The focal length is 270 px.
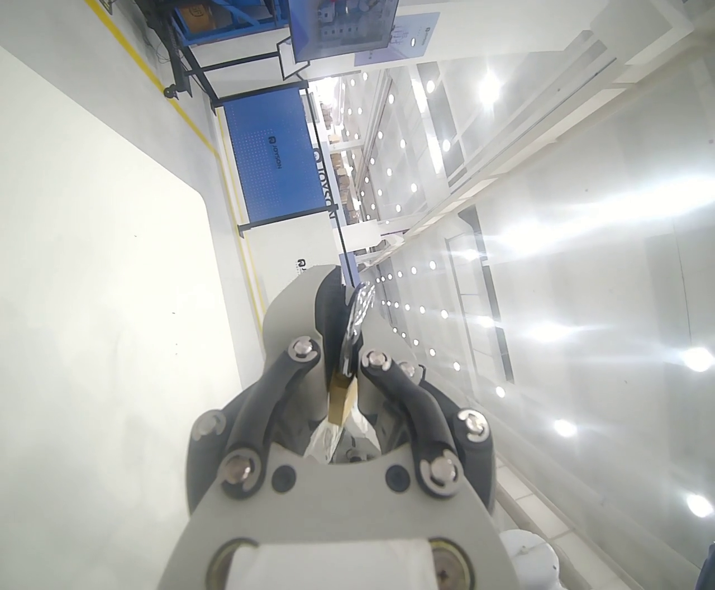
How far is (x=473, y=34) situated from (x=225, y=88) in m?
3.078

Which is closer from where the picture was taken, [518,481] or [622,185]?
[622,185]

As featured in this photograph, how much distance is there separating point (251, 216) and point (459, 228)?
434.0cm

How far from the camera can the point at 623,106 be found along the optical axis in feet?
8.517

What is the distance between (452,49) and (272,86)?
2.343 metres

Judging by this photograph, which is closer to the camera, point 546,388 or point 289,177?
point 289,177

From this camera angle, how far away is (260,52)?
2656mm

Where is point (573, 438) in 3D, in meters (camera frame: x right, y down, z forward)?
(3.618, 2.303, 4.025)

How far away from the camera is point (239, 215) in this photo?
3.243m

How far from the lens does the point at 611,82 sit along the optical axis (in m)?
2.512

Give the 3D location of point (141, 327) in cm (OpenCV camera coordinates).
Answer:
(-27.4, 4.3, 34.7)

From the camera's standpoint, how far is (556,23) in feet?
9.557

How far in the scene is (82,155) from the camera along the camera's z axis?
29.0 centimetres

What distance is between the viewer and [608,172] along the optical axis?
297.3cm

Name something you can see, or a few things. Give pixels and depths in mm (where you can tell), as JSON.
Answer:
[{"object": "blue panel", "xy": [273, 161], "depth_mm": 3237}, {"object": "silver shackle", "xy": [360, 304]}]

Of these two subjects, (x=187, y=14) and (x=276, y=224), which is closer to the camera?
(x=187, y=14)

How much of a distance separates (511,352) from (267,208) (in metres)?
4.914

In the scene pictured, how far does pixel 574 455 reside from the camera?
13.283 feet
